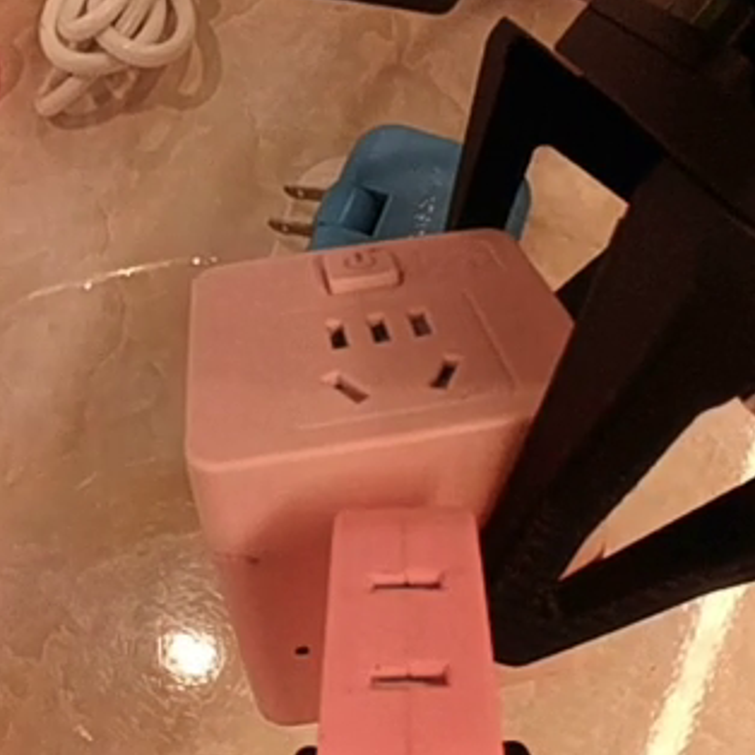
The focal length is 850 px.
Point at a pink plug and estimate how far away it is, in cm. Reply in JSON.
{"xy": [359, 378], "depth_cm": 11.6}
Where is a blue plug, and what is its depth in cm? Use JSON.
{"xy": [390, 193], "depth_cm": 24.0}
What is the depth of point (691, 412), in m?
0.088
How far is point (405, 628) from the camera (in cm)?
8.1
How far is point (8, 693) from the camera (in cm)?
22.3
